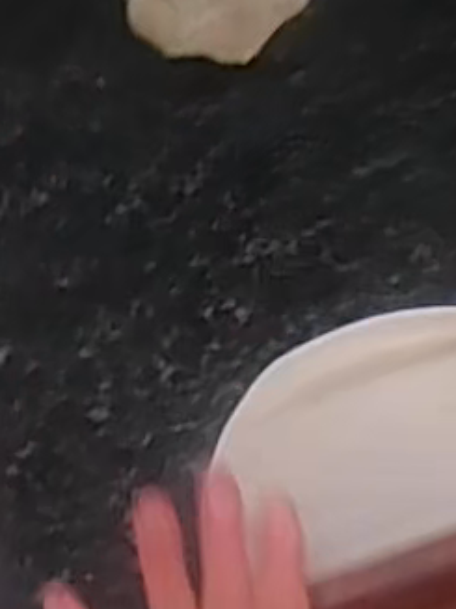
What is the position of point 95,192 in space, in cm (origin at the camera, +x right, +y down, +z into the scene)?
(-5.4, -4.5, 47.0)

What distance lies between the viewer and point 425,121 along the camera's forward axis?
0.45 m

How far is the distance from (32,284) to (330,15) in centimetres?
16.1

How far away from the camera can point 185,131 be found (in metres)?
0.46

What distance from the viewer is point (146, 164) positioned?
467mm

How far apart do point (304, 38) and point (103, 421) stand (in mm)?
173

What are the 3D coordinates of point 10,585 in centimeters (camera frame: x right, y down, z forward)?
(-9.0, 11.6, 46.2)

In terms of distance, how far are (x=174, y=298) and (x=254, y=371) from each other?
44 millimetres

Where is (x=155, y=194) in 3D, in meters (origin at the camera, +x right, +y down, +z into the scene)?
(-0.029, -0.044, 0.465)

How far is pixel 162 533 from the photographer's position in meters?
0.41

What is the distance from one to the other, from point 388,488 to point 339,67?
0.543 feet

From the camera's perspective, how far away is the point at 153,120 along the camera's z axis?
467 mm

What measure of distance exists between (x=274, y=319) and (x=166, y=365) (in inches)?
1.88

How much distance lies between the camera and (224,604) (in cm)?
40.4

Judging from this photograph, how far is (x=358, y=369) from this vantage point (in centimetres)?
43.7

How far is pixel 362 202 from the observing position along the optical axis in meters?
0.45

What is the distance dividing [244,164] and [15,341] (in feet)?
0.39

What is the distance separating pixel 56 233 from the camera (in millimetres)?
470
